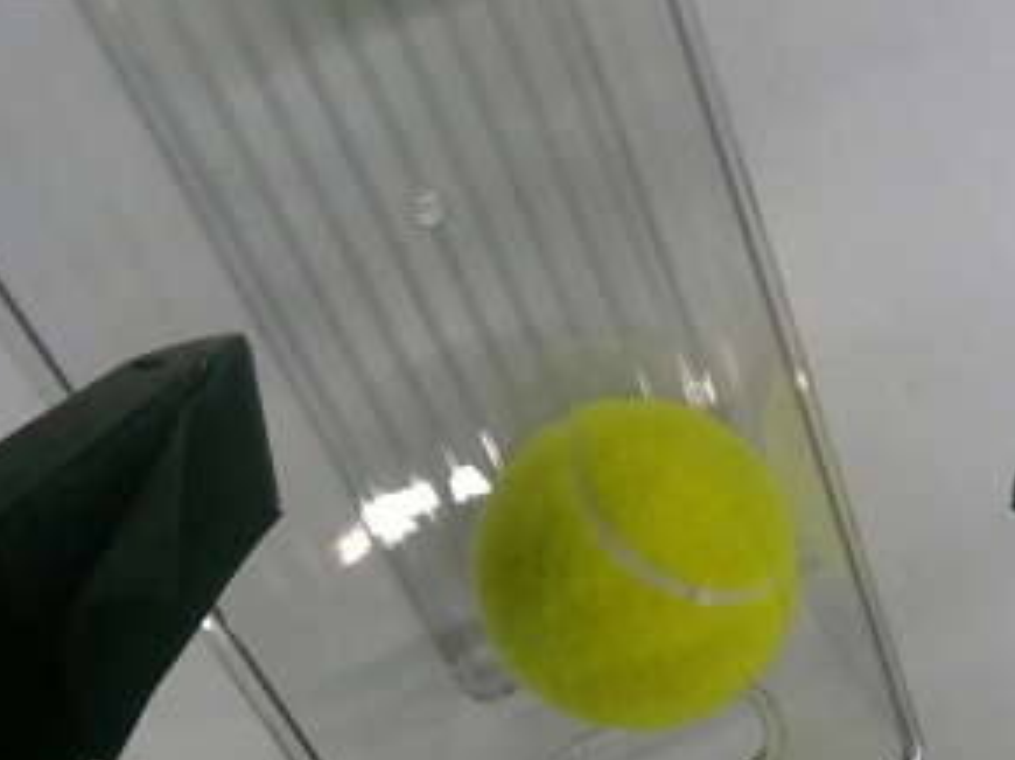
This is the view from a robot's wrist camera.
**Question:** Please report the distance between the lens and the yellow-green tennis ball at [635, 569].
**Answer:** 0.124 m

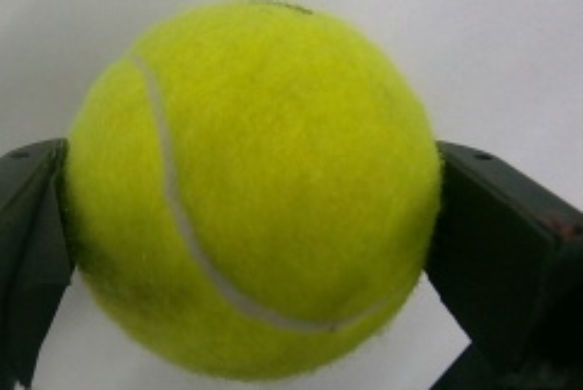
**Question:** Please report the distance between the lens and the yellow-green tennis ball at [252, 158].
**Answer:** 0.065 m

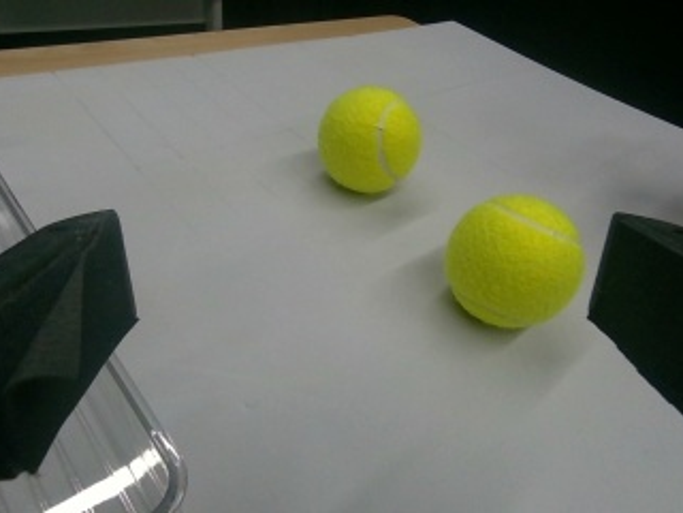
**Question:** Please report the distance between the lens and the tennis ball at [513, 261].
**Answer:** 0.209 m

